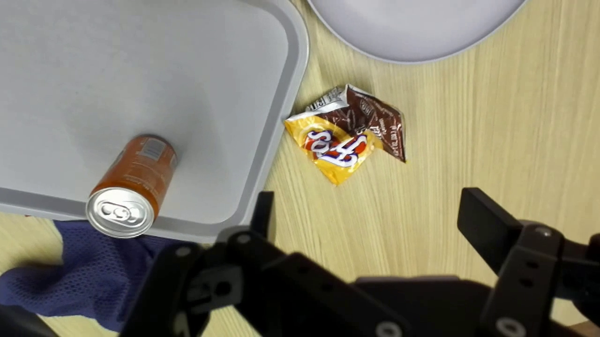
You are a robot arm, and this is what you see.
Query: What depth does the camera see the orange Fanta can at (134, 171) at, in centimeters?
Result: 30.3cm
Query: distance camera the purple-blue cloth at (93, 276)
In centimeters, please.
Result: 39.2cm
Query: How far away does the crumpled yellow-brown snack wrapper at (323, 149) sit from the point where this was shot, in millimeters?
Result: 367mm
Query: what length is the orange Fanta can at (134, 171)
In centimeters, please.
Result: 11.1cm
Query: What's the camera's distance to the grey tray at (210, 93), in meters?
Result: 0.357m
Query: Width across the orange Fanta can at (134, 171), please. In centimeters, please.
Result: 5.7cm
